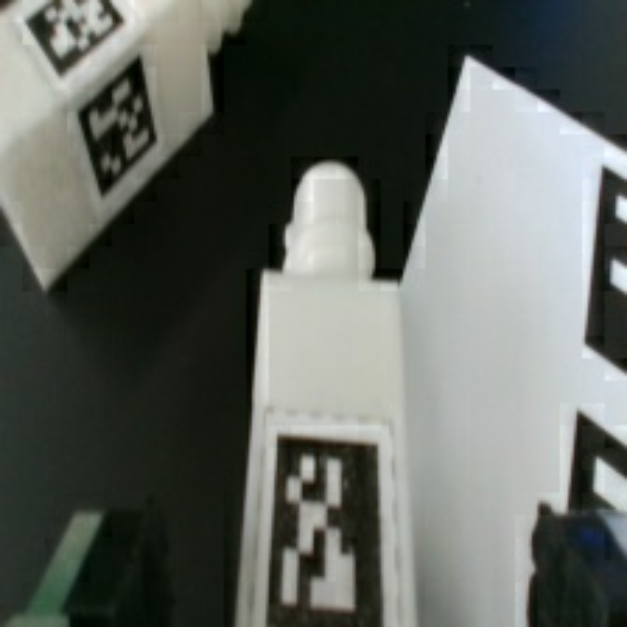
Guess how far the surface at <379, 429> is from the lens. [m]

Estimated at 0.087m.

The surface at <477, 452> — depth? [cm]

The surface at <477, 452> sits about 11.9cm away.

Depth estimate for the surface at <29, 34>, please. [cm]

I'd say 12.1cm.

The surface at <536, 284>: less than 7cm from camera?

no

